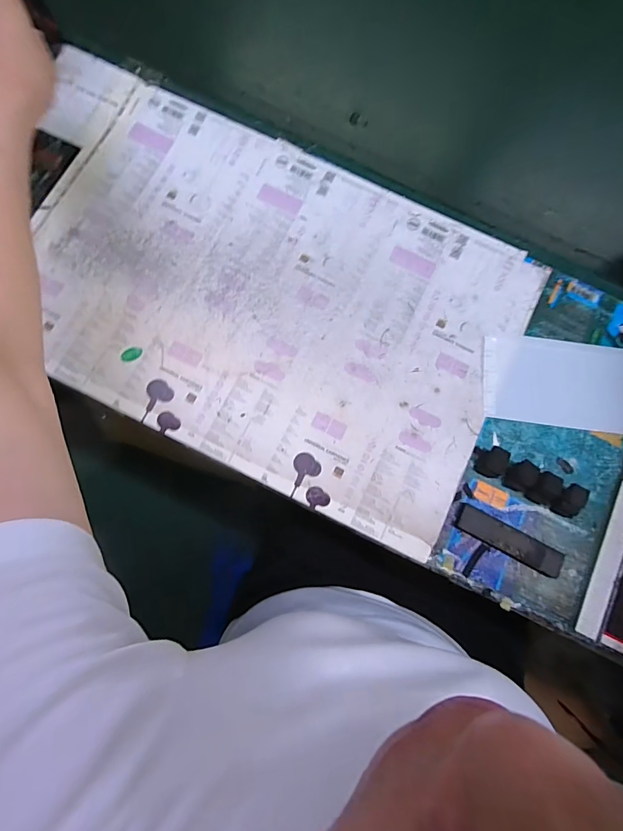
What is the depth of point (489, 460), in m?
0.423
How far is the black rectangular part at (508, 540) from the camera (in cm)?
42.3
